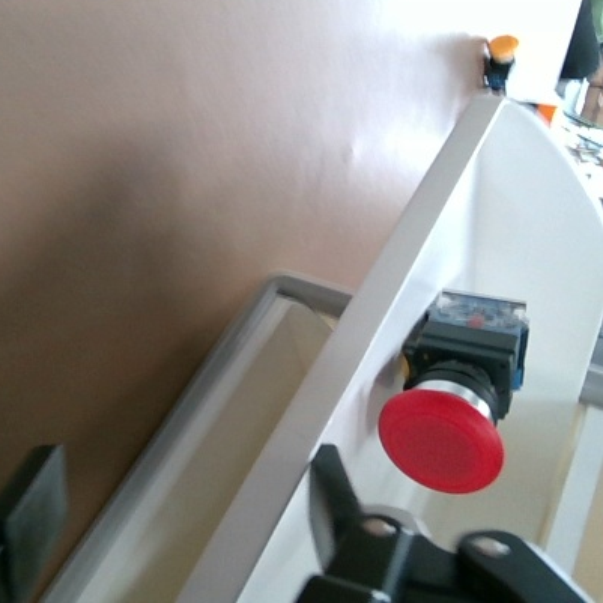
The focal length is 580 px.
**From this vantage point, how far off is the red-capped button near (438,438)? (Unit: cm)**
18.5 cm

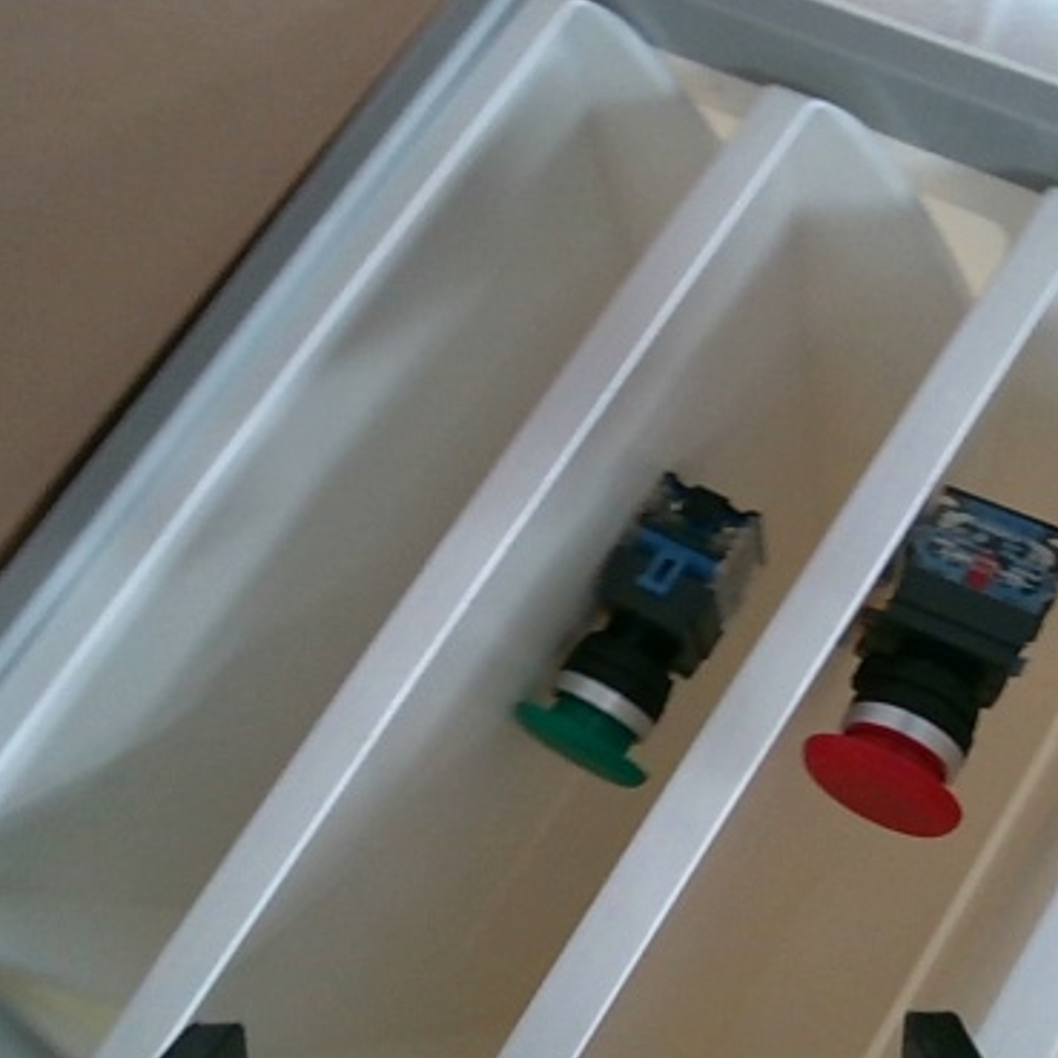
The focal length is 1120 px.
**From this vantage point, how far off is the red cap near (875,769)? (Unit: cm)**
25.0 cm

